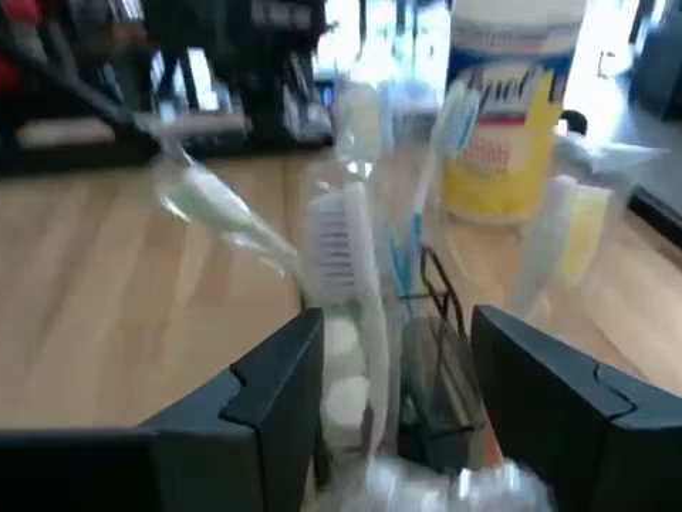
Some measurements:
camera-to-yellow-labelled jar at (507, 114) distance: 37.0 cm
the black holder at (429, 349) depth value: 20.2 cm
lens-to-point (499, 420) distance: 9.0 cm
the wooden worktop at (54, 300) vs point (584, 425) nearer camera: point (584, 425)
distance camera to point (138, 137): 56.2 cm
